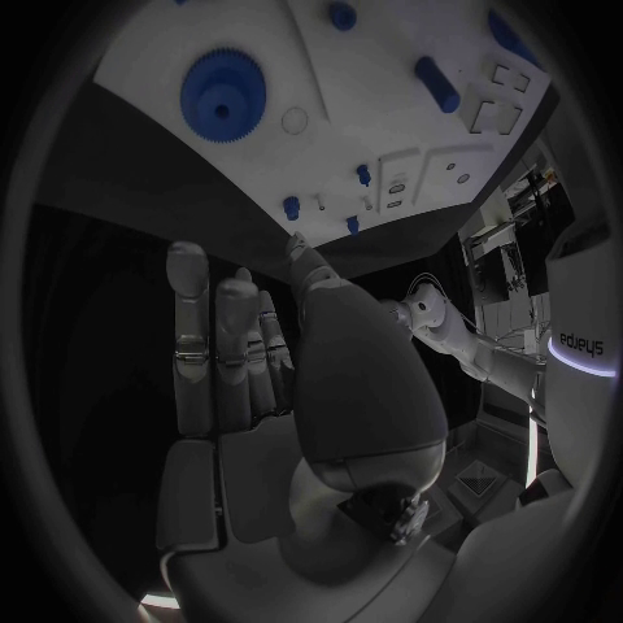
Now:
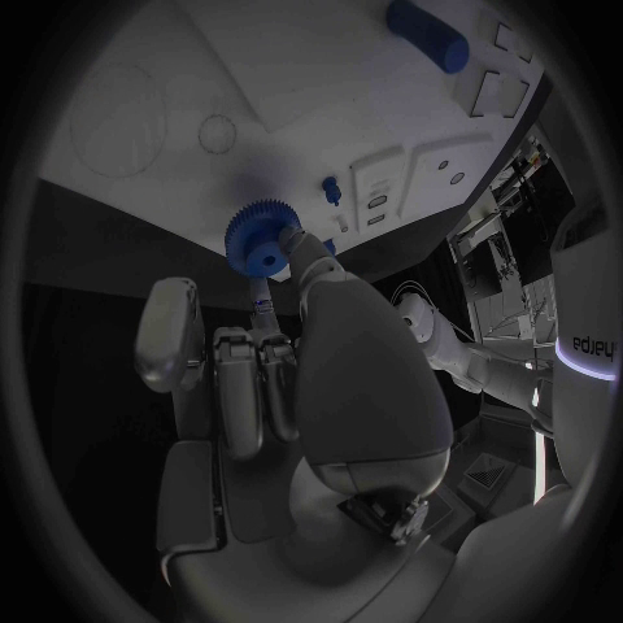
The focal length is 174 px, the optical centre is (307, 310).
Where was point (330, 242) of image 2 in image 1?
[354, 218]
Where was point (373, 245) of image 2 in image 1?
[390, 228]
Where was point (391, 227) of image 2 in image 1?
[406, 214]
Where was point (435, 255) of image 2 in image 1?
[448, 254]
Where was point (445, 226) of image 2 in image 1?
[455, 222]
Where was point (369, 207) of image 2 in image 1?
[389, 192]
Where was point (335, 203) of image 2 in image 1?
[366, 184]
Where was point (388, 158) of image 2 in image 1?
[407, 157]
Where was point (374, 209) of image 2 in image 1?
[393, 195]
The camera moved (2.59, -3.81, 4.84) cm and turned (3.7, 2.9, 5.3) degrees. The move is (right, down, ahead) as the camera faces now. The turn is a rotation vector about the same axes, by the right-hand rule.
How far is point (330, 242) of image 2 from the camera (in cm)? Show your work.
Same point in image 1: (354, 218)
Lens distortion: too large to triangulate
Estimated depth ≈ 24.2 cm
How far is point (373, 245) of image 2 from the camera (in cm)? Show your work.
Same point in image 1: (390, 228)
Lens distortion: too large to triangulate
Estimated depth ≈ 31.5 cm
